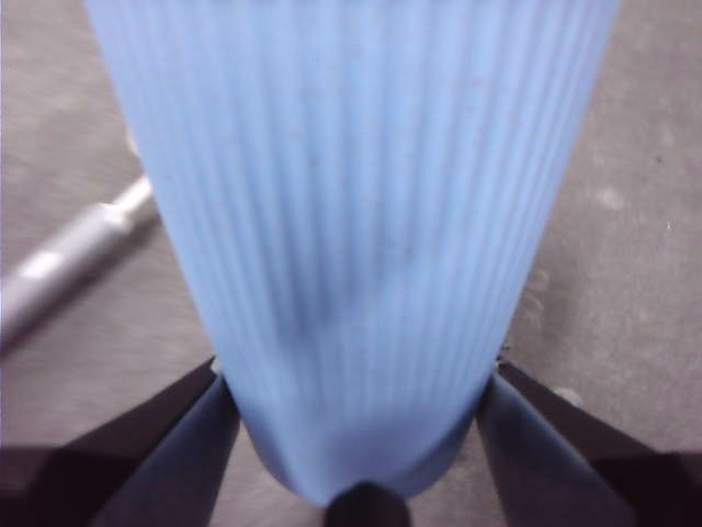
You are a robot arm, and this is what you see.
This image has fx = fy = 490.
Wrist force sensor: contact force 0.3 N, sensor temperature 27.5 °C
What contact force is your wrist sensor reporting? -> My wrist sensor is reporting a contact force of 0.3 N.
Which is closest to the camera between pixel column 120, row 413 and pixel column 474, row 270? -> Pixel column 474, row 270.
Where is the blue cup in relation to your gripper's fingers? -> The blue cup is between my gripper's fingers.
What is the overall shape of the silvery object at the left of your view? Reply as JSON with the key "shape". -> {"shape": "long thin rod"}
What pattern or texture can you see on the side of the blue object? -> It has straight ribs running along its length.
